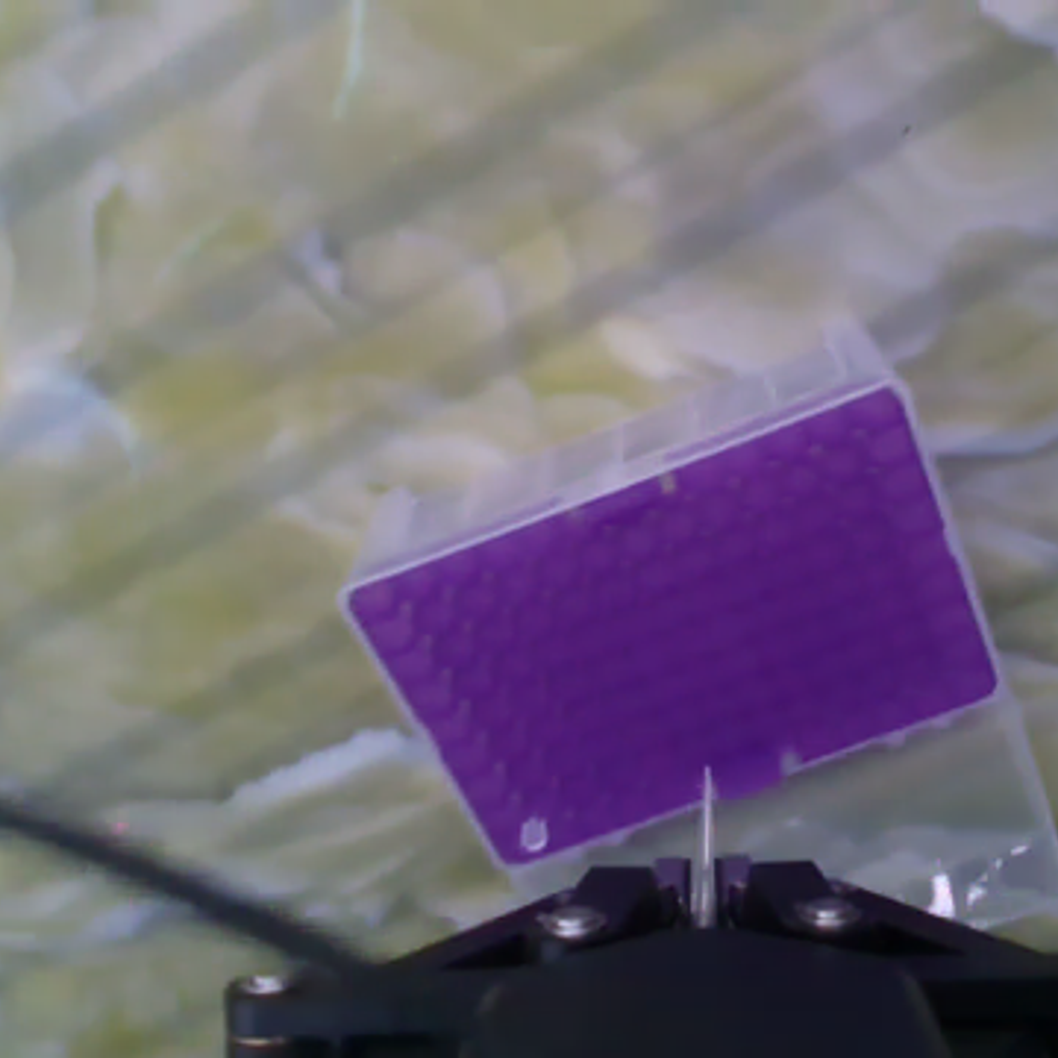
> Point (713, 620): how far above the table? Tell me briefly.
Relative to the table, the height of point (713, 620) is 4.5cm.
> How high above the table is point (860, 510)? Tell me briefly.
Measured up from the table, point (860, 510) is at 4.5cm.
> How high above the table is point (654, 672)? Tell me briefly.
Relative to the table, the height of point (654, 672) is 4.4cm.
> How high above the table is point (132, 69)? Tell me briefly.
Relative to the table, the height of point (132, 69) is 0.0cm.
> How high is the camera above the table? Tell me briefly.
The camera is 28.0cm above the table.
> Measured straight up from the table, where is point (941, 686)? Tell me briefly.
Point (941, 686) is 4.5cm above the table.
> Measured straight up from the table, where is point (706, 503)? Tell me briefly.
Point (706, 503) is 4.4cm above the table.
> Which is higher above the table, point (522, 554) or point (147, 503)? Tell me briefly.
Of point (522, 554) and point (147, 503), point (522, 554) is higher.
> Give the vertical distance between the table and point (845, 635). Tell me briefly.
Relative to the table, the height of point (845, 635) is 4.5cm.
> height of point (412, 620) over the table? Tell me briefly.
Relative to the table, the height of point (412, 620) is 4.4cm.
